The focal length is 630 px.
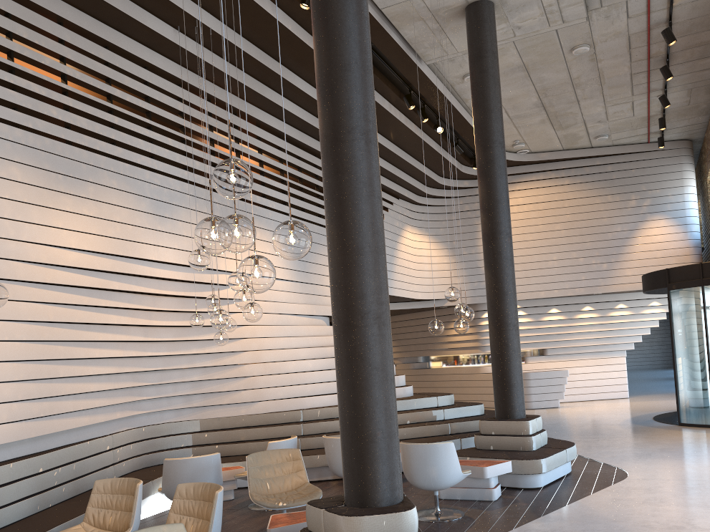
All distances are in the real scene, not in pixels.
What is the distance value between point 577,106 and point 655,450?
6906mm

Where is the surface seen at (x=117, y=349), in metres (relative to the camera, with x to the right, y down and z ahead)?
(-2.68, 0.94, 7.04)

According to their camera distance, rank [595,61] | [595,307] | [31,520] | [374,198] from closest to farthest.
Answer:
1. [374,198]
2. [31,520]
3. [595,61]
4. [595,307]

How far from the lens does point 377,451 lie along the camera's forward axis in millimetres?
3761

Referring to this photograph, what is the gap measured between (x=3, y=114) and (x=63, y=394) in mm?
2651

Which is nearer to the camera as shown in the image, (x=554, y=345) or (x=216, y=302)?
(x=216, y=302)

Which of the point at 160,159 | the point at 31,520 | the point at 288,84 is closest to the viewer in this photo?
the point at 31,520

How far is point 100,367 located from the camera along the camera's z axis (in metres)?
6.78

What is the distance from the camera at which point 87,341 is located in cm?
671

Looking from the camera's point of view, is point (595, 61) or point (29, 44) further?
point (595, 61)

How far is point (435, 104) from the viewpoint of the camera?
38.0 ft

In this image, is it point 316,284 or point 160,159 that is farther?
point 316,284

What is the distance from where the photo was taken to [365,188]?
400cm

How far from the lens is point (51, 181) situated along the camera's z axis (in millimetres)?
6145

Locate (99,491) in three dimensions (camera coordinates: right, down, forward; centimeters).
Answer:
(-210, 185, 502)

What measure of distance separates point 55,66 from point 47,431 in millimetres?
3602

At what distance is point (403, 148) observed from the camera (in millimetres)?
13253

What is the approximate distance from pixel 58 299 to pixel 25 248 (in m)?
0.60

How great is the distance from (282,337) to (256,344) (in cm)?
56

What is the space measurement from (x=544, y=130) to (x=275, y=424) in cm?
896

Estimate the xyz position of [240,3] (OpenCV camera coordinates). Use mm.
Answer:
(-1320, -3000, 7639)

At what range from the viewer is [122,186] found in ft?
22.9

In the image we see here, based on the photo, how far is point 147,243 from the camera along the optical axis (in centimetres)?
721
